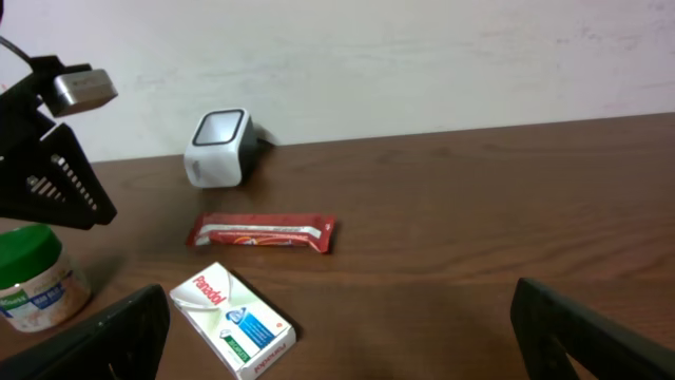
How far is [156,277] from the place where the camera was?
1.203 feet

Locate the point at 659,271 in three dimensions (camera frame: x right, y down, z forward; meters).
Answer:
(0.271, 0.069, 0.283)

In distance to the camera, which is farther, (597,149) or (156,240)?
(597,149)

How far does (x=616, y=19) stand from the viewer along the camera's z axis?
0.473 metres

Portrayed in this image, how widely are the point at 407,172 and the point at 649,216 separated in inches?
10.27

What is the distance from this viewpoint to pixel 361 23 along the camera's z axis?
50.9 cm

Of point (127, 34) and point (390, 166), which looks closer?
point (390, 166)

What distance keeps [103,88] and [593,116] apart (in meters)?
0.659

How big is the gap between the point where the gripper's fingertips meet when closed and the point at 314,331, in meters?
0.204

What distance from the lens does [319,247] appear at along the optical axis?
35.3 cm

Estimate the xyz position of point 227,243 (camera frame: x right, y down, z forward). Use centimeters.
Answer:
(-12.2, 6.2, 38.8)

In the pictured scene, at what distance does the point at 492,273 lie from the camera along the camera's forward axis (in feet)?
1.007

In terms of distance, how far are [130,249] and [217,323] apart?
21.5 cm

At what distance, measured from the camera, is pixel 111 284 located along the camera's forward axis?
14.44 inches

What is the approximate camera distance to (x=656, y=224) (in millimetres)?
330

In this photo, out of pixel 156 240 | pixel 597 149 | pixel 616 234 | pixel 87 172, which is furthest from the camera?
pixel 597 149

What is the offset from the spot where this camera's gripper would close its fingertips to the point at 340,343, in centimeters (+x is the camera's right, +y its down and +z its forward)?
(0.5, 8.7, 17.4)

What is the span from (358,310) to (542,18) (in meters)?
0.480

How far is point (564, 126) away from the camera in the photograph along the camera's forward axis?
0.537 metres

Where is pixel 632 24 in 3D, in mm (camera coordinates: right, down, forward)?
(417, -229, 475)

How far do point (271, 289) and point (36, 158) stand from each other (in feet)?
0.684

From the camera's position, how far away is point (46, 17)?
1.820ft

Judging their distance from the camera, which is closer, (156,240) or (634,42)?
(156,240)

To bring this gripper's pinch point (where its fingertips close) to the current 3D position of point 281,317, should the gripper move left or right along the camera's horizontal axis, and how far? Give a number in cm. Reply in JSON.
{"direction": "left", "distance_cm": 4.2}

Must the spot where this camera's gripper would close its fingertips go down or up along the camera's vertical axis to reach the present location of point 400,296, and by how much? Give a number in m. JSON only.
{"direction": "down", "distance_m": 0.060}

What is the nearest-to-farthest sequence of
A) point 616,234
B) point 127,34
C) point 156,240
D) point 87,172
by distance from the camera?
1. point 87,172
2. point 616,234
3. point 156,240
4. point 127,34

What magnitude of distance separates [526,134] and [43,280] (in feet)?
2.052
